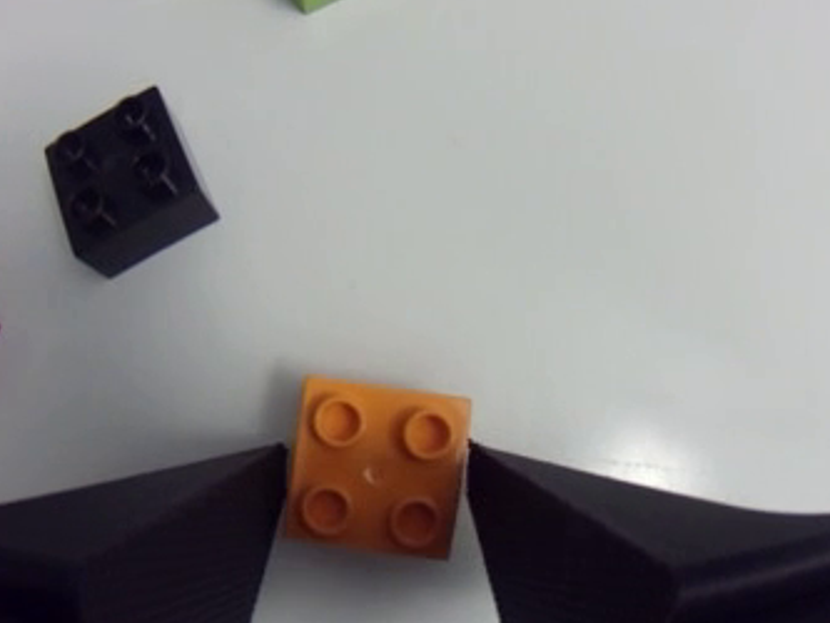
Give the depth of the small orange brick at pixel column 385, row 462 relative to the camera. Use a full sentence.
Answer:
Seen from the camera, the small orange brick at pixel column 385, row 462 lies at a depth of 101 mm.
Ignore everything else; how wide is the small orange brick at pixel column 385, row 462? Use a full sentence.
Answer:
The small orange brick at pixel column 385, row 462 measures 31 mm across.
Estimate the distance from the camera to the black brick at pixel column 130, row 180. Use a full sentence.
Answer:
The distance from the camera to the black brick at pixel column 130, row 180 is 110 mm.
